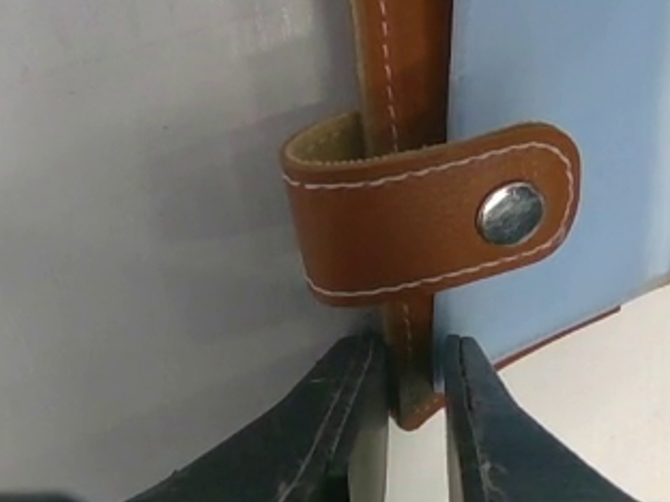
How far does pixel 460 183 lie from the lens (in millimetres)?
108

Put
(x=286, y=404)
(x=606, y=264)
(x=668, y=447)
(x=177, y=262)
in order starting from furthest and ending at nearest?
(x=668, y=447) → (x=606, y=264) → (x=177, y=262) → (x=286, y=404)

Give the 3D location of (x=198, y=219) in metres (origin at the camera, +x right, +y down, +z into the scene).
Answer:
(-0.019, -0.005, 0.126)

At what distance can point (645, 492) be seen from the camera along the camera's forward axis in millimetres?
214

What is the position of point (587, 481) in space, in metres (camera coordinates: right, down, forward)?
(0.025, 0.023, 0.079)

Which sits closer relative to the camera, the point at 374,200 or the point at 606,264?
the point at 374,200

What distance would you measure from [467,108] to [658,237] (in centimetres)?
6.1

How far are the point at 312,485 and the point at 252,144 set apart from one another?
0.058m

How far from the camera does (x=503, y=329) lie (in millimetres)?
146

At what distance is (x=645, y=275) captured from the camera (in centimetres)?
16.0

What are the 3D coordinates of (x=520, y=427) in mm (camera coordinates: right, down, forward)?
(21, 20, 95)

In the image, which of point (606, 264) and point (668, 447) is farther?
point (668, 447)

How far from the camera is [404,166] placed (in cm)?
10.5

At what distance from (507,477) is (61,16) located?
7.5 centimetres

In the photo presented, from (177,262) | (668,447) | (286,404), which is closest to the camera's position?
(286,404)

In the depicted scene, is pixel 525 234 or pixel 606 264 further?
pixel 606 264

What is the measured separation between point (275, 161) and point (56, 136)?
0.030 meters

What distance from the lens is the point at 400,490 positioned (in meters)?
0.172

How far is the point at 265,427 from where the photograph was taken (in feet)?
0.323

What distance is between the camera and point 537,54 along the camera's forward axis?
12.0cm

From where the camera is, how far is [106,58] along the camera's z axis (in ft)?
0.362

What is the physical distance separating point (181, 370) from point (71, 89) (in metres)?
0.048
